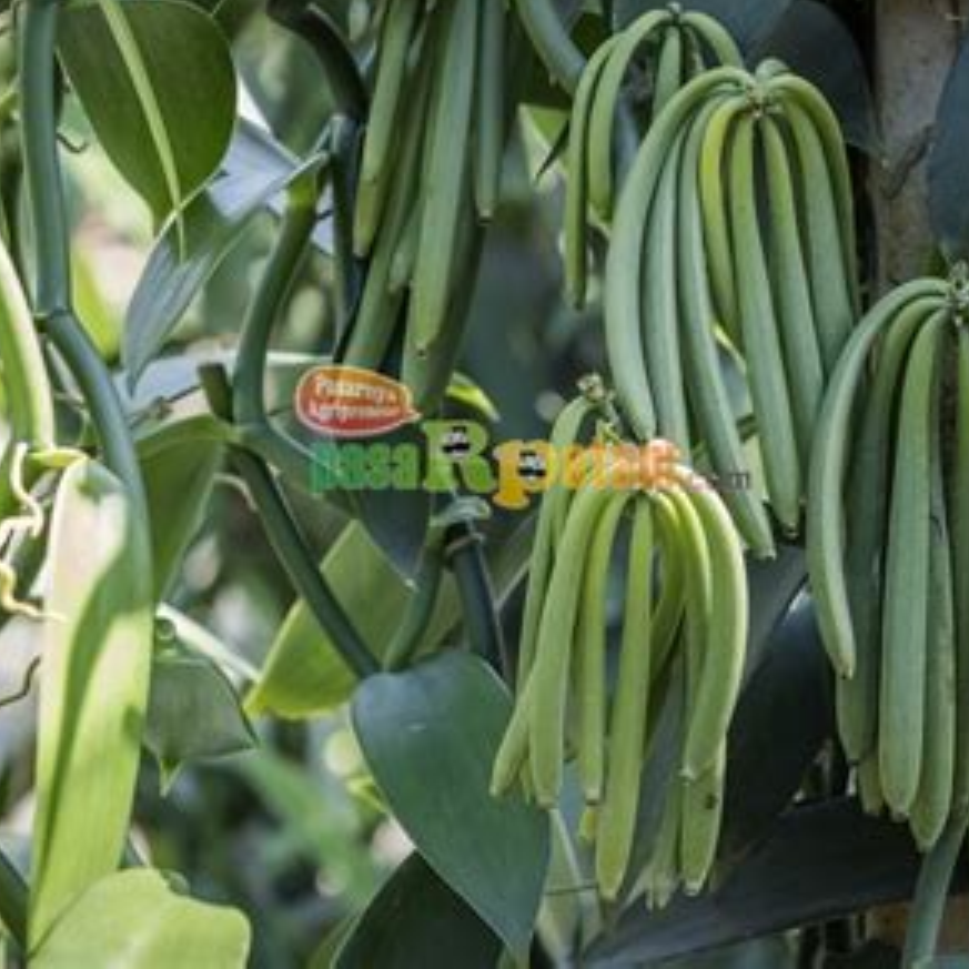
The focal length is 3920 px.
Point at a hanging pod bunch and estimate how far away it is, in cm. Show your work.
Position in the image: (940, 547)
Opposite edges: (934, 840), (940, 281)
Size in pixels = √((940 − 934)² + (840 − 281)²) = 559 px
Physical size ≈ 19.5 cm
Distance from the camera = focal length × physical size / size in pixels = 3920 × 19.5 / 559 = 136.7 cm
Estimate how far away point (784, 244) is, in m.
1.388
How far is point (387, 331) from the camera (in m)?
1.577
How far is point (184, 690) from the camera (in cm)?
170.3
